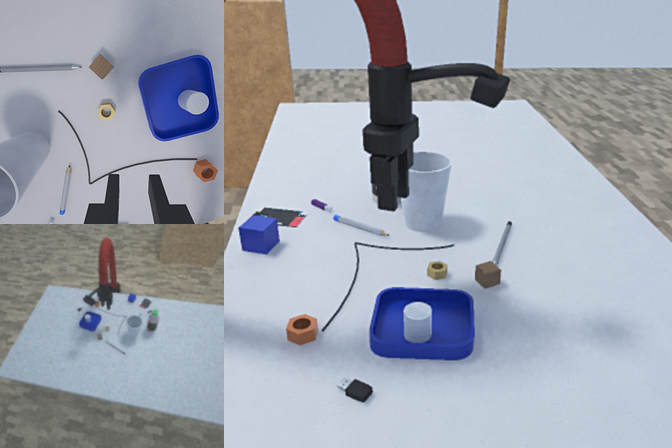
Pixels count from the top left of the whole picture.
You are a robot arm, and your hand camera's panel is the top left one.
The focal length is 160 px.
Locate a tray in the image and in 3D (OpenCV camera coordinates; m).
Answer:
(168, 92), at (0.093, -0.032, 0.249)

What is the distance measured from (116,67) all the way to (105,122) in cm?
9.4

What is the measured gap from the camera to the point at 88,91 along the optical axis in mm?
262

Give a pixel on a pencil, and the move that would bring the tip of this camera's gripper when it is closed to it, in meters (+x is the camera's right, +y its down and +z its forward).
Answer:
(65,191), offset (-0.108, 0.075, 0.141)

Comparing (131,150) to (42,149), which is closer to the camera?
(42,149)

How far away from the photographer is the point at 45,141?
10.97 inches

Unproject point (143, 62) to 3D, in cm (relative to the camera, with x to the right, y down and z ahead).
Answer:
(5.0, -7.9, 24.4)

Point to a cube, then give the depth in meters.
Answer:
(101, 66), 0.226 meters

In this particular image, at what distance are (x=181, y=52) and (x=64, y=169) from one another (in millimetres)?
286

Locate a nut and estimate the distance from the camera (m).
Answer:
[103, 115], 0.260 m

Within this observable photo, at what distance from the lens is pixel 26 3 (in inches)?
9.36

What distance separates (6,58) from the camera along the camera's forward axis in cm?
25.8

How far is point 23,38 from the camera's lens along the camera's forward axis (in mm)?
249

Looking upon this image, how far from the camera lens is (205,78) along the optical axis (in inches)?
9.43

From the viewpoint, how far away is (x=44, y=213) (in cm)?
32.5

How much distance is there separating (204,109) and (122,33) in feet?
0.538

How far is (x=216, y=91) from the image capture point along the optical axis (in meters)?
0.247

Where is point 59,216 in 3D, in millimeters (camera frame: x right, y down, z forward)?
(-106, 211, 325)

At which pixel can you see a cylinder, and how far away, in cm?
(193, 102), 21.4 cm

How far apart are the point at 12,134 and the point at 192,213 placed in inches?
14.70
